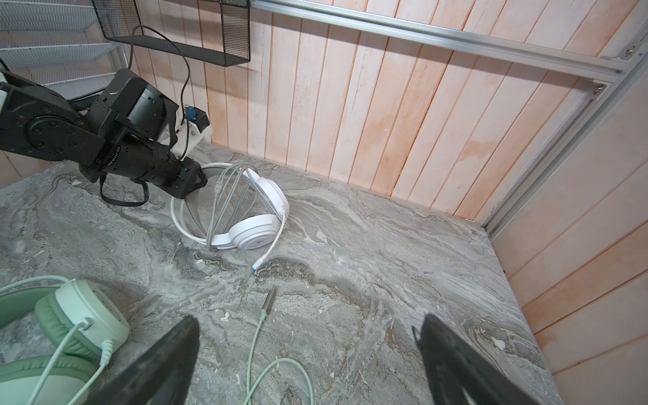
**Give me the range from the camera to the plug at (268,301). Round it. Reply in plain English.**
38 cm, roughly.

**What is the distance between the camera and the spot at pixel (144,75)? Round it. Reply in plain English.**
I'd estimate 73 cm.

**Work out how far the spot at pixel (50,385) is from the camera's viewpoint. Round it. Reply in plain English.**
About 22 cm.

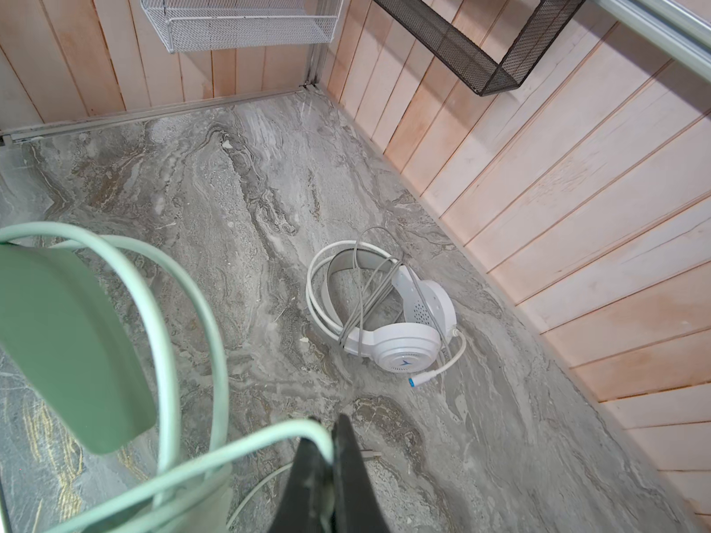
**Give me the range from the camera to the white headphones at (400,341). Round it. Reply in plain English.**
38 cm, roughly.

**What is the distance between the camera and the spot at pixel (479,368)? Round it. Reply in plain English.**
I'd estimate 51 cm.

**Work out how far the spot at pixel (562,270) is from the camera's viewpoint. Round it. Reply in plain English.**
About 55 cm.

